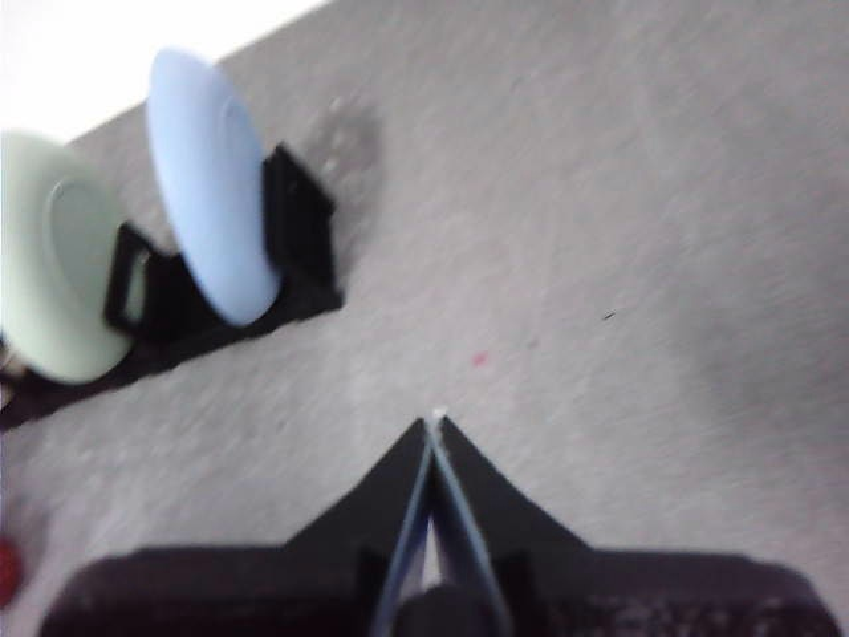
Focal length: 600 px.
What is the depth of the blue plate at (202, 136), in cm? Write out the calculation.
Physical size ~ 17.4 cm
Edges: (183, 52), (247, 323)
Apparent size = sqrt((247 - 183)**2 + (323 - 52)**2) = 278 px
Distance = focal length * physical size / apparent size = 600 * 17.4 / 278 = 37.6 cm
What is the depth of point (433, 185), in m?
0.490
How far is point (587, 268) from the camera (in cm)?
39.9
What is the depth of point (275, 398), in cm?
45.5
